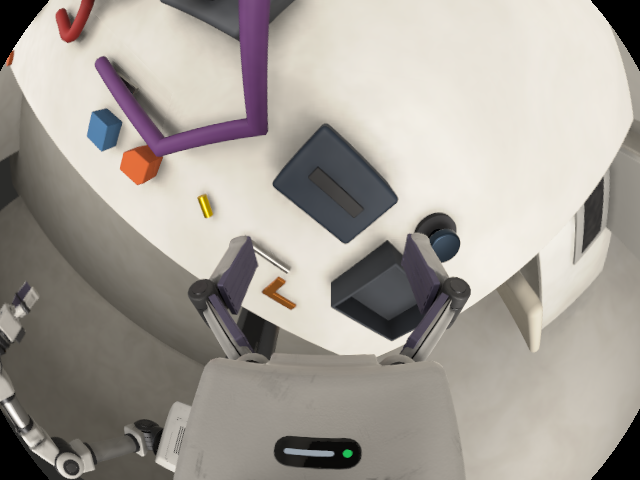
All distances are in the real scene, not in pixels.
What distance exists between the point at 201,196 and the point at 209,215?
1.28 inches

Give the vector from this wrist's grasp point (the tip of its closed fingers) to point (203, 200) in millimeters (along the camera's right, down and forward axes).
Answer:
(-181, -65, 156)

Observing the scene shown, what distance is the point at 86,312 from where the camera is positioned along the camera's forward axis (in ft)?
5.921

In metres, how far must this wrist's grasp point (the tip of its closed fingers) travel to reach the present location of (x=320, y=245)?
0.211

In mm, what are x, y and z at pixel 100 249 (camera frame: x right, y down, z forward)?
(-2479, 107, 1566)

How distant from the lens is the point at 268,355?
860mm

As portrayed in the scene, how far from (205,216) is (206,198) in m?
0.029

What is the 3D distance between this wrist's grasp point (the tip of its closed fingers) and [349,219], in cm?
12.2

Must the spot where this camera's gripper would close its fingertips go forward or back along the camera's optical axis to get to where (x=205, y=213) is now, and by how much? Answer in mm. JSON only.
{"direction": "forward", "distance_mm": 167}

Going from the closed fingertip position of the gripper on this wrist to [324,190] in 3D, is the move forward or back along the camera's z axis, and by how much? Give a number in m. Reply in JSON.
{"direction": "forward", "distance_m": 0.090}

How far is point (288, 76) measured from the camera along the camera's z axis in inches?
8.24

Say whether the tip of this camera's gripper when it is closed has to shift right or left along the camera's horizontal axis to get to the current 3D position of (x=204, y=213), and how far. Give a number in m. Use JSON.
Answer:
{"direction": "left", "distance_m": 0.184}

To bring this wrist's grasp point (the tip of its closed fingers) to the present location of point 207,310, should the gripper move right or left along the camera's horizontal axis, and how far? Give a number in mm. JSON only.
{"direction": "left", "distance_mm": 59}

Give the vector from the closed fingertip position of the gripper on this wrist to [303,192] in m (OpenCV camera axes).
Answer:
(-0.024, -0.058, 0.098)

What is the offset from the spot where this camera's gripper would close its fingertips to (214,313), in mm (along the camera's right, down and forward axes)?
(-51, 25, -54)

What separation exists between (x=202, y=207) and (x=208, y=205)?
10 millimetres

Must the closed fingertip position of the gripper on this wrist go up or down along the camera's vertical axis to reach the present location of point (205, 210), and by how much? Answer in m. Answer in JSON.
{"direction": "up", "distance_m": 0.051}

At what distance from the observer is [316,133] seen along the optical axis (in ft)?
0.656

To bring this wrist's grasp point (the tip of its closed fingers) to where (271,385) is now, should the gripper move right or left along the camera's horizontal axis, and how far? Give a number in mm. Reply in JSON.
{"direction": "left", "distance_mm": 18}

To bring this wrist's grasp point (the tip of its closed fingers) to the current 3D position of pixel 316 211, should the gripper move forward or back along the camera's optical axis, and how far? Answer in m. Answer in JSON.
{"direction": "forward", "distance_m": 0.110}
